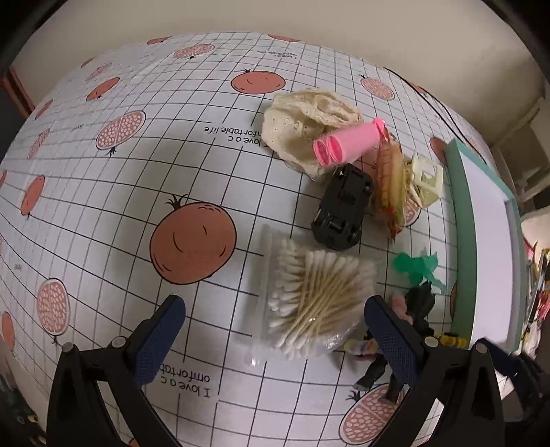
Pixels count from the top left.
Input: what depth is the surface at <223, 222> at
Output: It's about 0.158 m away.
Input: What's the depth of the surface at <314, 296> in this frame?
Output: It's about 0.126 m away.
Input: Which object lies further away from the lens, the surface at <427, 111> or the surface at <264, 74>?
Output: The surface at <427, 111>, I'd say.
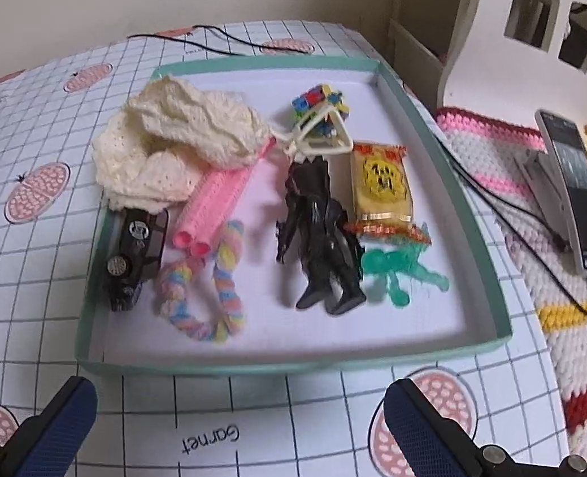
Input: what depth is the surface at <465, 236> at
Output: It's about 0.214 m away.
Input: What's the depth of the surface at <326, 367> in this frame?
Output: It's about 0.157 m away.
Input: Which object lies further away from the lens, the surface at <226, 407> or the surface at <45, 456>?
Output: The surface at <226, 407>, I'd say.
